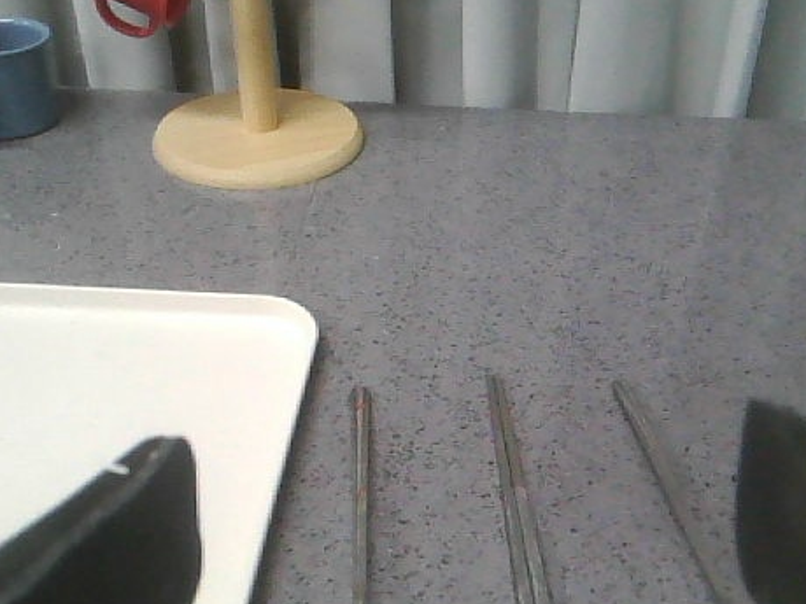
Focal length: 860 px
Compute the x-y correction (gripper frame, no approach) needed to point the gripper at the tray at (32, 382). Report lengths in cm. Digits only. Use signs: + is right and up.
[-21, -13]
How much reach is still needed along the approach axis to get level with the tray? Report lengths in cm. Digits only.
27
